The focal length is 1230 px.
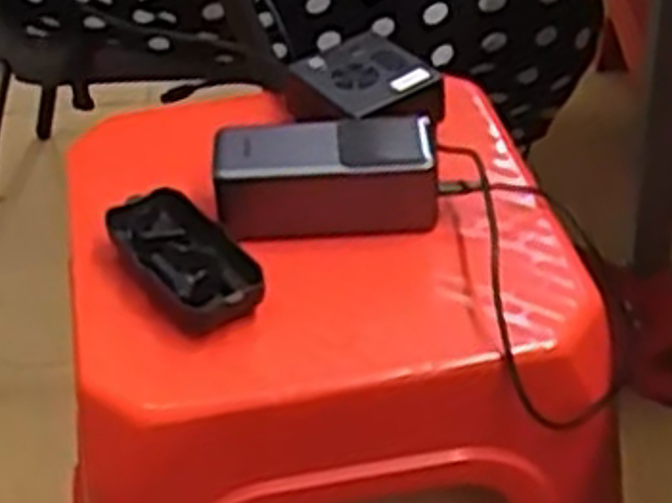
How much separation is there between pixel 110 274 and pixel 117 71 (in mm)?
447

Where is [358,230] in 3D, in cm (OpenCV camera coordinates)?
(1.3, -1.3, 73.8)

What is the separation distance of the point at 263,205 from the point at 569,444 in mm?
215

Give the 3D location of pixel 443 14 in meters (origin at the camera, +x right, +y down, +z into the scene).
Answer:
(0.089, -0.198, 1.021)

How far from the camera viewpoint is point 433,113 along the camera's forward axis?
78.5cm

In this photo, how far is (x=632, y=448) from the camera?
120.5 cm

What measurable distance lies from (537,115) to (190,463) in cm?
62.1

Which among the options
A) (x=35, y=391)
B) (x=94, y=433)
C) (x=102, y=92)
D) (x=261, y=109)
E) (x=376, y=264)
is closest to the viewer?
(x=94, y=433)

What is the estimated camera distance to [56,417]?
4.034ft

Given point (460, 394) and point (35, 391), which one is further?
point (35, 391)

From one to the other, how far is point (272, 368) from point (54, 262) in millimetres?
1064

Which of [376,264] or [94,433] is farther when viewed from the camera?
[376,264]

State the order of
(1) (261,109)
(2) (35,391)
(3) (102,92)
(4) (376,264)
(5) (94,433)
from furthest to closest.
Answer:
(2) (35,391) > (3) (102,92) > (1) (261,109) > (4) (376,264) > (5) (94,433)

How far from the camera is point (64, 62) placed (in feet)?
3.636

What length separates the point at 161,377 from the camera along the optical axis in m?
0.657

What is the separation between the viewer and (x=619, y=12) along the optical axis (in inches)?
66.91

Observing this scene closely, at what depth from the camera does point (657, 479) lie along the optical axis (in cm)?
119.1

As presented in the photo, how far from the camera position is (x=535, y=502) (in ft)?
2.340

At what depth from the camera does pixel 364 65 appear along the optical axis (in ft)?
2.642

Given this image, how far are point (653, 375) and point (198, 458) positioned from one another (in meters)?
0.676

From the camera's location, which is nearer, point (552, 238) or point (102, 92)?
point (552, 238)

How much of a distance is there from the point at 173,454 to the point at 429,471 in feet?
0.462

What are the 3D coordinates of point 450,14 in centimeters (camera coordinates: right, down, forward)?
(9.5, -19.8, 102.2)
